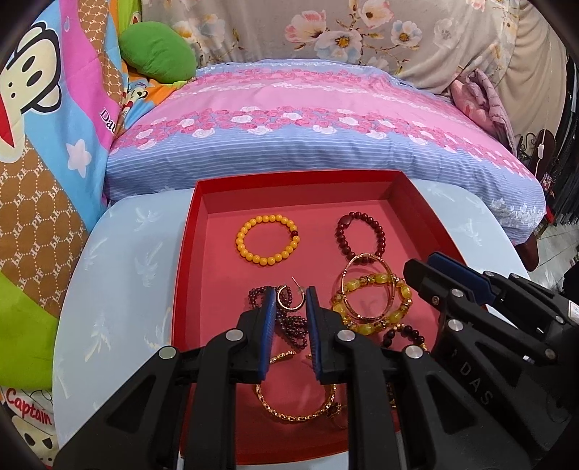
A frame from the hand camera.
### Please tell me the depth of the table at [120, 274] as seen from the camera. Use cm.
19.3cm.

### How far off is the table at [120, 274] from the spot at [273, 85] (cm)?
58.6cm.

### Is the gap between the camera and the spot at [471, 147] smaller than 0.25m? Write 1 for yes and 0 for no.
0

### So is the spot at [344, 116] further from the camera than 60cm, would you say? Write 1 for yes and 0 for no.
0

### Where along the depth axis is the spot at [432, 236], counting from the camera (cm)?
20.1cm.

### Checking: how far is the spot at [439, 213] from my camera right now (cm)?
26.8cm.

